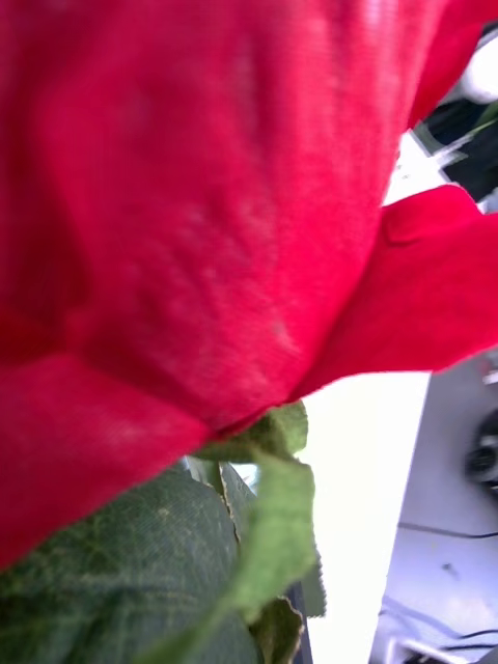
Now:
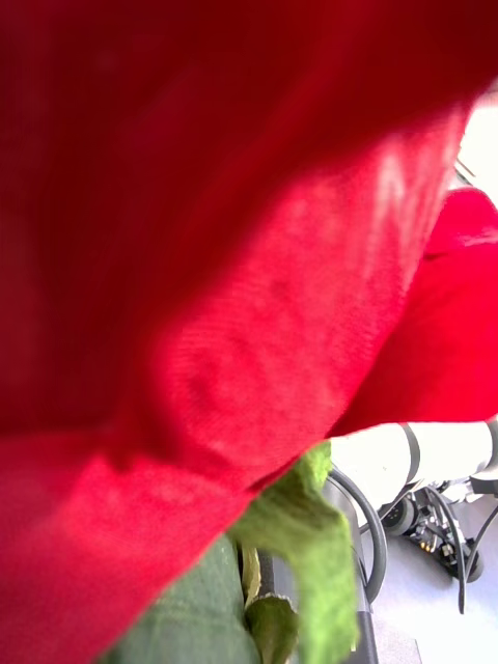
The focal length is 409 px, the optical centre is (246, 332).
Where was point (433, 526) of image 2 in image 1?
out of view
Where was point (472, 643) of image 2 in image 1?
out of view
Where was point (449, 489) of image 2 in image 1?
out of view
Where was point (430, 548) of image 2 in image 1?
out of view
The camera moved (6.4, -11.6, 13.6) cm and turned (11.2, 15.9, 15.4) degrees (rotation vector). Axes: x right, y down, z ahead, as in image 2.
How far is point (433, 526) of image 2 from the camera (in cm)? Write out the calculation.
In image 1: out of view, so can't triangulate
Depth ≈ 205.3 cm
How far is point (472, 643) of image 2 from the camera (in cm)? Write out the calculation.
In image 1: out of view, so can't triangulate
Depth ≈ 184.5 cm
